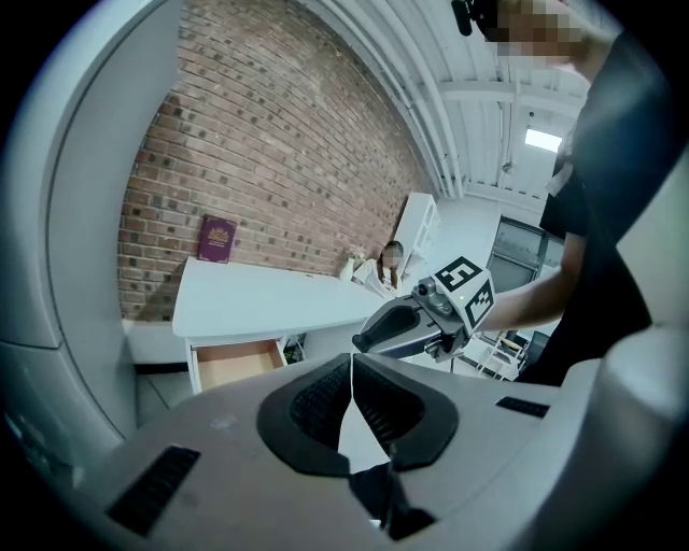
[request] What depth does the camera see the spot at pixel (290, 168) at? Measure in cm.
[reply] 84.7
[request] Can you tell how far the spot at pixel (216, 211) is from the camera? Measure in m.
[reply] 0.667
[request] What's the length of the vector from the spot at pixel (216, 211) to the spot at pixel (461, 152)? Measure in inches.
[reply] 116.5
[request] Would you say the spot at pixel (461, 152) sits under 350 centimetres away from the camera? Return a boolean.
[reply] true
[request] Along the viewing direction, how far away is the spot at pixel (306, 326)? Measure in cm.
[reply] 55.4
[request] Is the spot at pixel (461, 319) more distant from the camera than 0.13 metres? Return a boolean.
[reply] true
